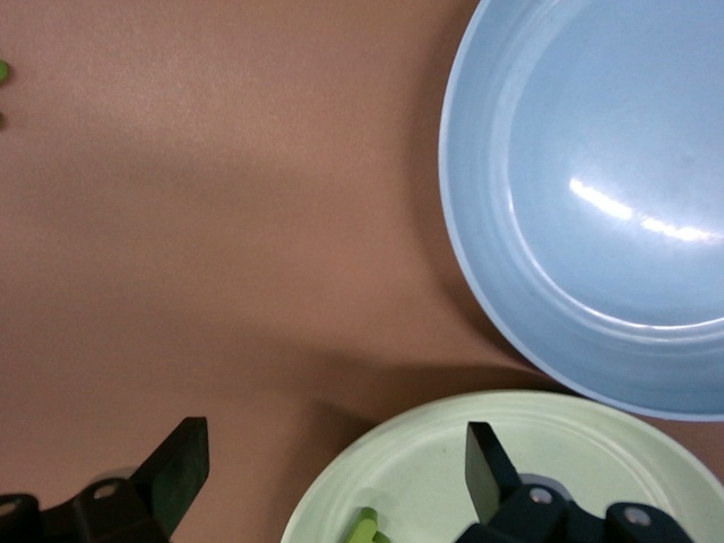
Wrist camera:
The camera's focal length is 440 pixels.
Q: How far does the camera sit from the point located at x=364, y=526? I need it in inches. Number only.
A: 7.7
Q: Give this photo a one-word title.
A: Plates
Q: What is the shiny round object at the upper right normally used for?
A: It is normally used for serving or holding food.
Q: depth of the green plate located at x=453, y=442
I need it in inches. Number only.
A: 7.6
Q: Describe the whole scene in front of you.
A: Two round dishes sit on a brown surface, a glossy blue one at the upper right and a pale green one at the bottom. Your black gripper fingers reach in from the bottom edge, and a bright green object is partly visible on the pale green dish. A bit of something green also shows at the left edge.
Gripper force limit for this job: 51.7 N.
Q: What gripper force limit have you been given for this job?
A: The gripper force limit is 51.7 N.
